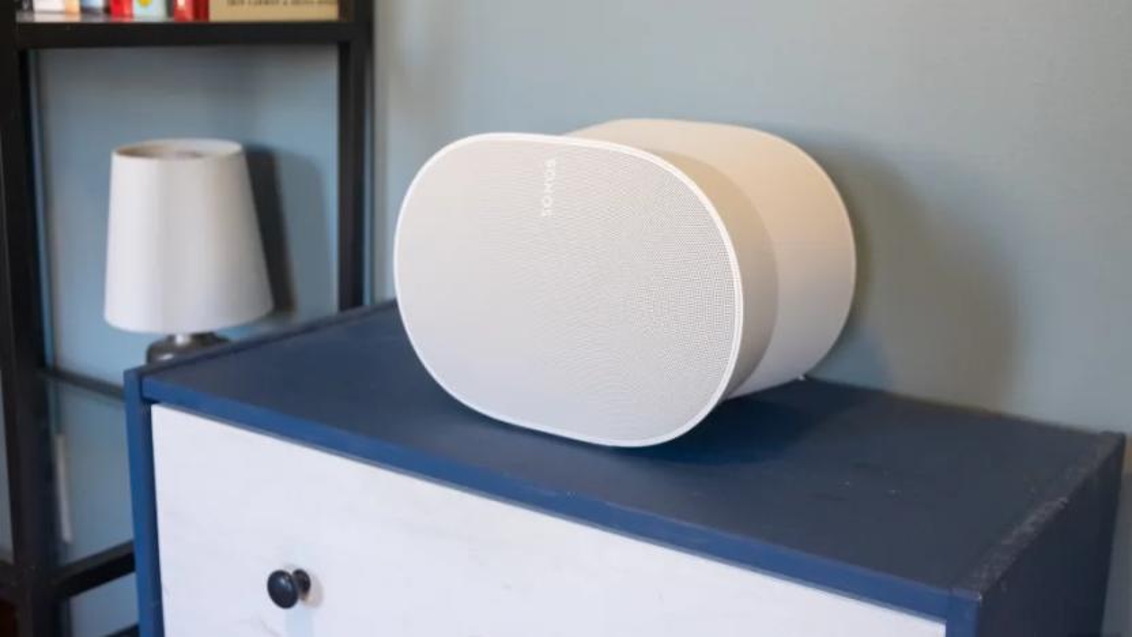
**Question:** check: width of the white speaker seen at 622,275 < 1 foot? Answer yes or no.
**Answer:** Yes.

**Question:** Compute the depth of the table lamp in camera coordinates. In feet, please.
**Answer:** About 5.3 feet from the camera.

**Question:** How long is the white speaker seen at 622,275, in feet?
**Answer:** Around 1.0 feet long.

